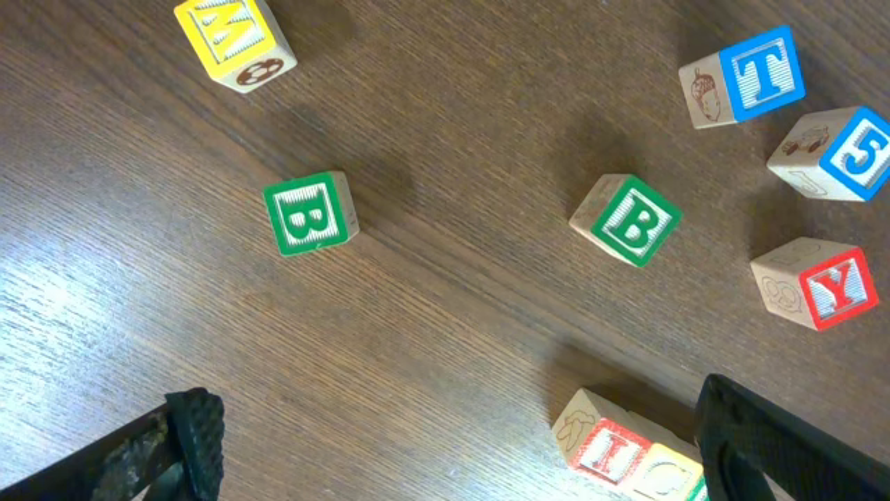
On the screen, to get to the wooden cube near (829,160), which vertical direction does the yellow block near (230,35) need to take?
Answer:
down
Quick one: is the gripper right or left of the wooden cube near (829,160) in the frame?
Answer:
left
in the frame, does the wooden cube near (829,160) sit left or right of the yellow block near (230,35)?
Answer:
right
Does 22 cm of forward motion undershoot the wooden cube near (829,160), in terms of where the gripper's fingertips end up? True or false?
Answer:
False.
